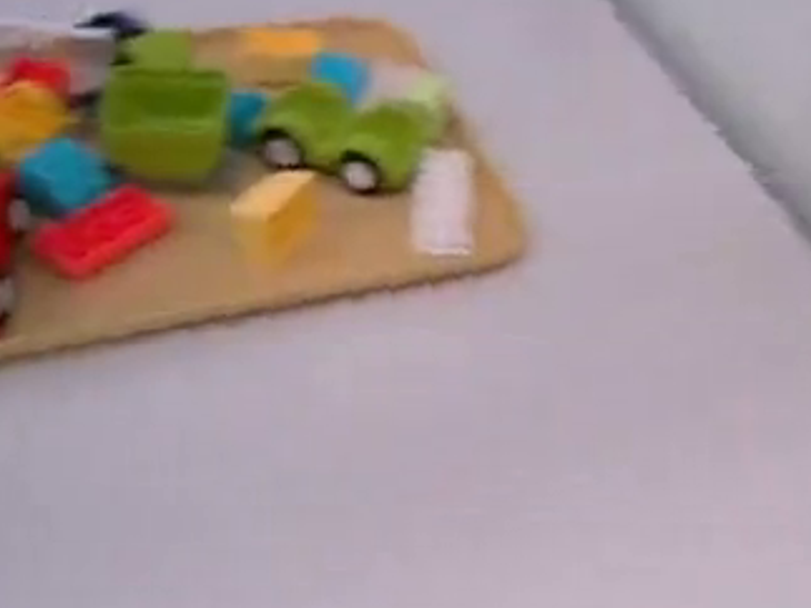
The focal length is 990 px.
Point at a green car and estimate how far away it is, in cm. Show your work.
Location: (164, 116)
Endpoints: (98, 122), (224, 127)
Apparent size = sqrt((224 - 98)^2 + (127 - 122)^2) = 126 px
Physical size ≈ 6.7 cm
Depth = focal length * physical size / apparent size = 990 * 6.7 / 126 = 52.6 cm
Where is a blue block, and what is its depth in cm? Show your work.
Location: (64, 174)
Endpoints: (27, 197), (96, 156)
Apparent size = sqrt((96 - 27)^2 + (197 - 156)^2) = 80 px
Physical size ≈ 4.1 cm
Depth = focal length * physical size / apparent size = 990 * 4.1 / 80 = 50.7 cm
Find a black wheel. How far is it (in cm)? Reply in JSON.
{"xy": [277, 149], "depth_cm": 57.0}
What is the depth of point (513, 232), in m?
0.57
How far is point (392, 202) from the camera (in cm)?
57.4
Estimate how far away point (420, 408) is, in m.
0.48
